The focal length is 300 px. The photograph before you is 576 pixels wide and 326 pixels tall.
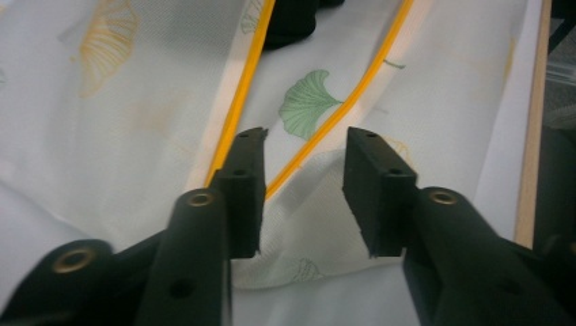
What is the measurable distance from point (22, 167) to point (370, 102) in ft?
0.671

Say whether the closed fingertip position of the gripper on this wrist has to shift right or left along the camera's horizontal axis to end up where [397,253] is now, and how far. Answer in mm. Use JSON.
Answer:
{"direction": "right", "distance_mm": 27}

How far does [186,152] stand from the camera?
0.164 meters

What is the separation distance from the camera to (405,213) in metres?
0.082

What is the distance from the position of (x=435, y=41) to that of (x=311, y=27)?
0.272 feet

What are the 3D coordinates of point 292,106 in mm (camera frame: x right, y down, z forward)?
(3, -34, 176)

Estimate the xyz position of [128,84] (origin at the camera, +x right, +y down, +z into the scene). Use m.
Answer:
(-0.107, -0.053, 0.197)

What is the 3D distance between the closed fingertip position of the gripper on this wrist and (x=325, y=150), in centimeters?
5.2

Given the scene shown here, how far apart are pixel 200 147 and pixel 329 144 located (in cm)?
7.2

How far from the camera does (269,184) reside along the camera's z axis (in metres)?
0.150

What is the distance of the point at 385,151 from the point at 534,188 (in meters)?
0.110

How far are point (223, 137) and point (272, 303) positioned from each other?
0.298 ft

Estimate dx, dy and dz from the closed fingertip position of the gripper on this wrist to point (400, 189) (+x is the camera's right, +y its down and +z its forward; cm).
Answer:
(2.6, 1.2, -2.7)

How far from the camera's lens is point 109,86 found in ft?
0.650

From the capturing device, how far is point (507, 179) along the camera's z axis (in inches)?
5.65

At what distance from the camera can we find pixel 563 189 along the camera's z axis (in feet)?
0.789

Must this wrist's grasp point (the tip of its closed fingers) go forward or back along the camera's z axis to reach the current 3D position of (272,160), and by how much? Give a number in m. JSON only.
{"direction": "forward", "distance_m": 0.050}

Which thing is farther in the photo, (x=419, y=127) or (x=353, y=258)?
(x=419, y=127)

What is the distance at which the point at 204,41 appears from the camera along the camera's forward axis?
201 millimetres

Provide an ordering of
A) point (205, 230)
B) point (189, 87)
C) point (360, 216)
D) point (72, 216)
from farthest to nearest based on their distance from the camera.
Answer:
point (189, 87) → point (72, 216) → point (360, 216) → point (205, 230)

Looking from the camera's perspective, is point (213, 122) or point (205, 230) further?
point (213, 122)

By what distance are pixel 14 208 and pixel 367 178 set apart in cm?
18.2

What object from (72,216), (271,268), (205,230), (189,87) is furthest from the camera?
(189,87)

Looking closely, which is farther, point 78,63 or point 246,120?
point 78,63

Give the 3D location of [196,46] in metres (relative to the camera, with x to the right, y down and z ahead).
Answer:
(-0.063, -0.080, 0.202)

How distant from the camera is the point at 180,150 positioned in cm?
16.5

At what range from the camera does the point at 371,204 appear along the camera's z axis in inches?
3.42
